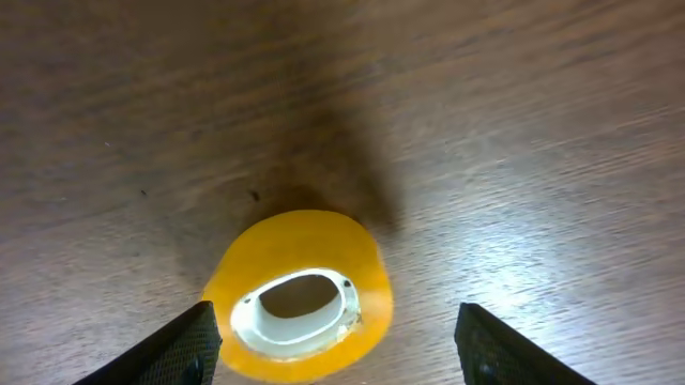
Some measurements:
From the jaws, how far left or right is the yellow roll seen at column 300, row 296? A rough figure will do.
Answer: Left 14 millimetres.
